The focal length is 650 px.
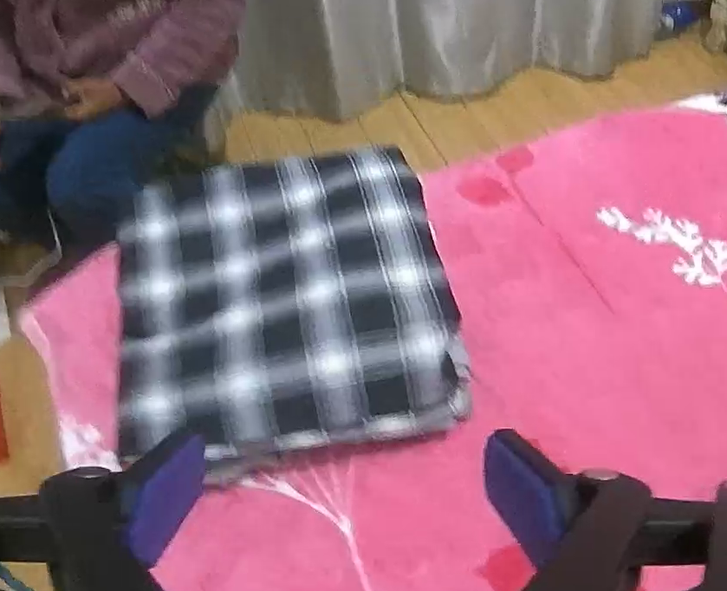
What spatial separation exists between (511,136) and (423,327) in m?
1.091

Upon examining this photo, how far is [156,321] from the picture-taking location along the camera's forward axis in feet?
1.573

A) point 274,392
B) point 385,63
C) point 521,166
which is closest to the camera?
point 274,392

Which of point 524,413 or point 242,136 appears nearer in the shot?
point 524,413

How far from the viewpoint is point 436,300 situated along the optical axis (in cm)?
45.4

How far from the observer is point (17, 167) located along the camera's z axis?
0.893 meters

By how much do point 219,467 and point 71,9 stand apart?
75.2cm

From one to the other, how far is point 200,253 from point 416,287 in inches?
6.95

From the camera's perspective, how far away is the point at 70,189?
2.703ft

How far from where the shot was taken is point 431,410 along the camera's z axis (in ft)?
1.464

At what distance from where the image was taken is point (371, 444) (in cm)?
46.9

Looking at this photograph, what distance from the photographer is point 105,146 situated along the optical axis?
0.848 meters

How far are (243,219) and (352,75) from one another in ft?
3.236

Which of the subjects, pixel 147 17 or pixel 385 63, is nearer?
pixel 147 17

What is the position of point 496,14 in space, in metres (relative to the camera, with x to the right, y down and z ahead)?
(0.313, -0.655, 1.401)

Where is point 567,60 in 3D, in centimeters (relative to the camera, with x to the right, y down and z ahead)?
(52.0, -59.6, 152.3)

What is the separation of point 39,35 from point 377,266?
741mm

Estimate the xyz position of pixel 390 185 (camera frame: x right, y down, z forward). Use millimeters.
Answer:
(22, -89, 522)

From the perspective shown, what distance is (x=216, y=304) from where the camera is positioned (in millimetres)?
479

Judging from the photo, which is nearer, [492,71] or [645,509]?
[645,509]

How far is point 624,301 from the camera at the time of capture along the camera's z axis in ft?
1.769

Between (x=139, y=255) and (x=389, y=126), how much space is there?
1046 millimetres

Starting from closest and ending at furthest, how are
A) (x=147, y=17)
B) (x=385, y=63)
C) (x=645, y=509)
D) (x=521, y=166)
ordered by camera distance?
(x=645, y=509) < (x=521, y=166) < (x=147, y=17) < (x=385, y=63)
